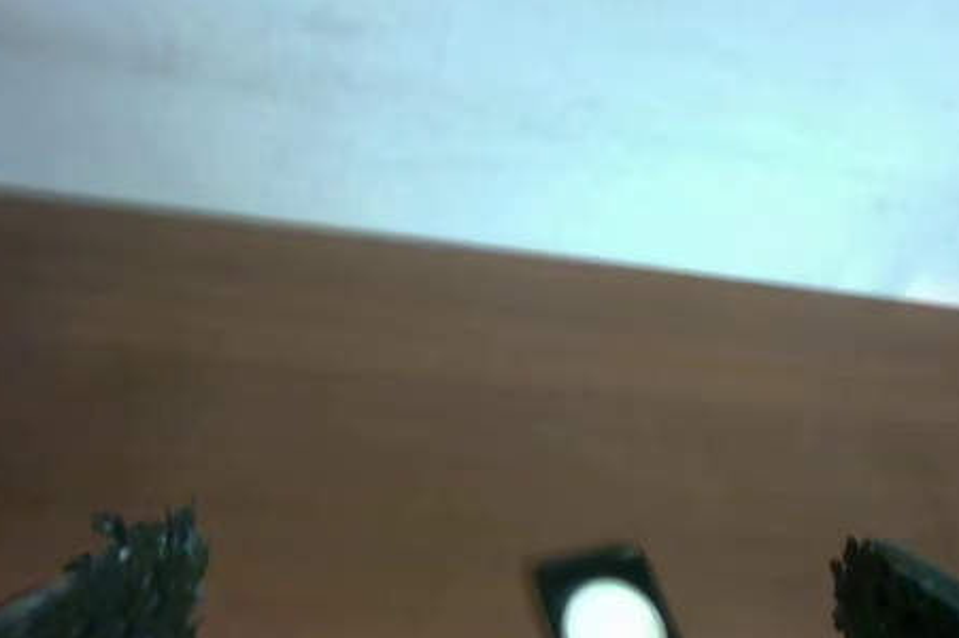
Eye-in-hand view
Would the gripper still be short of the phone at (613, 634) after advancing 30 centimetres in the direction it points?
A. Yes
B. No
B
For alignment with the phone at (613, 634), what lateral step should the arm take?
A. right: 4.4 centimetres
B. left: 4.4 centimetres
A
